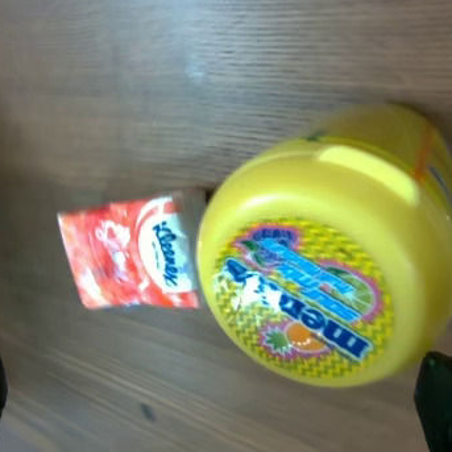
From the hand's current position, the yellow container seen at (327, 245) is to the right.
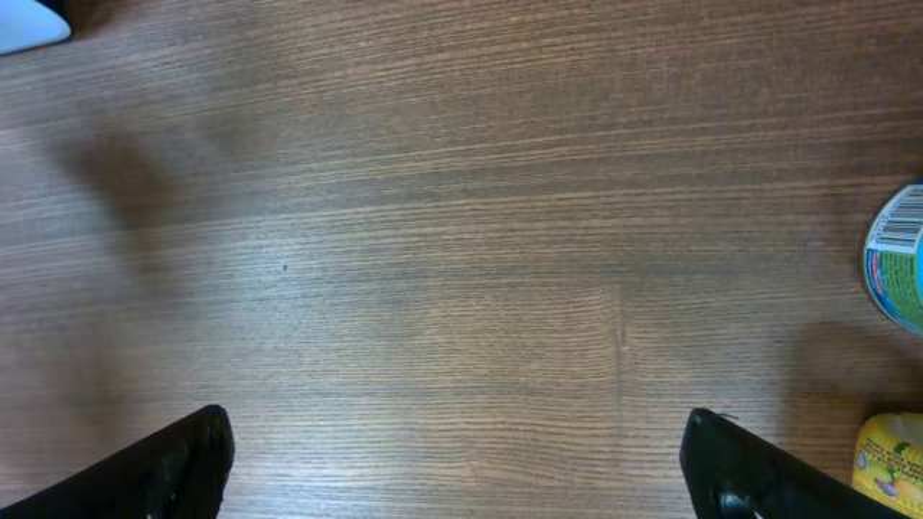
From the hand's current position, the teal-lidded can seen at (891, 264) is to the right.
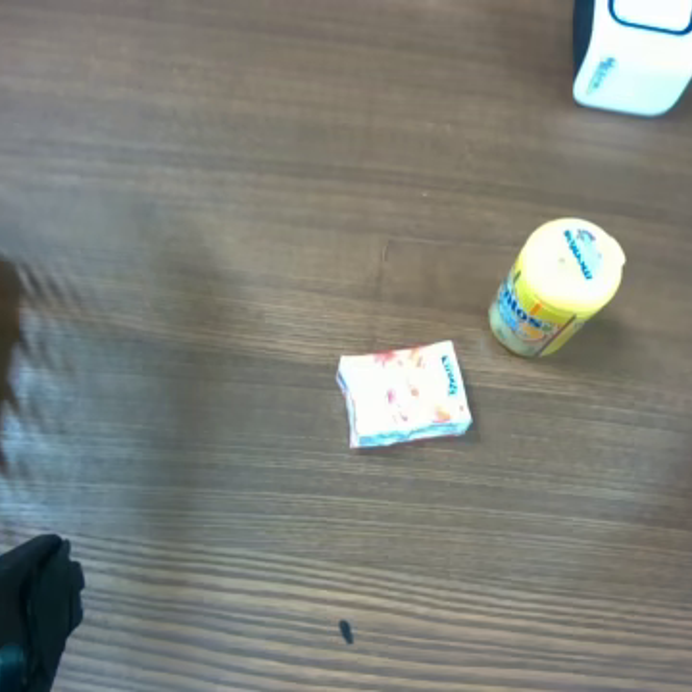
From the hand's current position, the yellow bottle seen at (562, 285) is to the right.
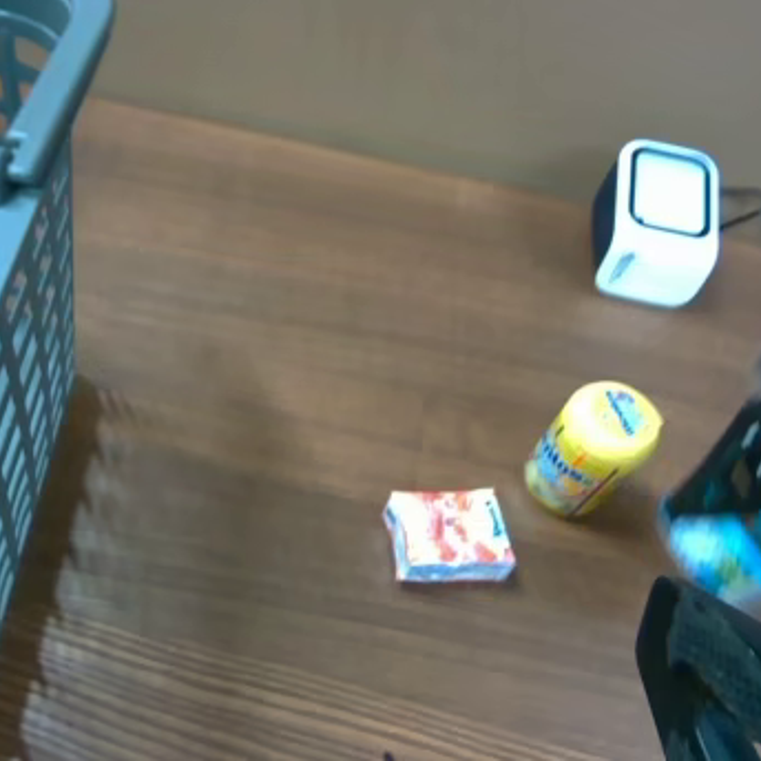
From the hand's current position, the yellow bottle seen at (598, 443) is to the right.
